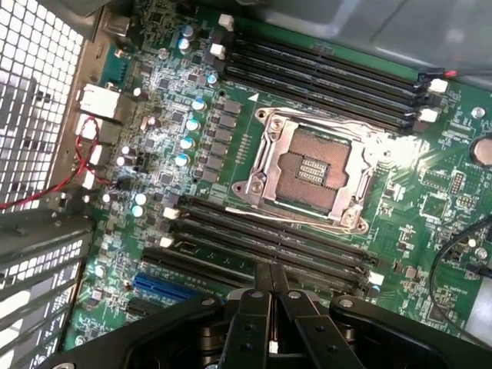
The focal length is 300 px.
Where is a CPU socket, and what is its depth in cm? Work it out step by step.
Position in the image: (315, 164)
Edge pixels: (257, 152), (370, 182)
Size in the image = sqrt((370 - 257)^2 + (182 - 152)^2) = 117 px
Actual size: about 8.3 cm
Distance = focal length * actual size / size in the image = 300 * 8.3 / 117 = 21.3 cm
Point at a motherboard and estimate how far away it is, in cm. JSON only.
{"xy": [270, 144], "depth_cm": 21.7}
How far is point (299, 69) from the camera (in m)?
0.214
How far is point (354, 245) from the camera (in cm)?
22.1
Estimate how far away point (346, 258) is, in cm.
21.8
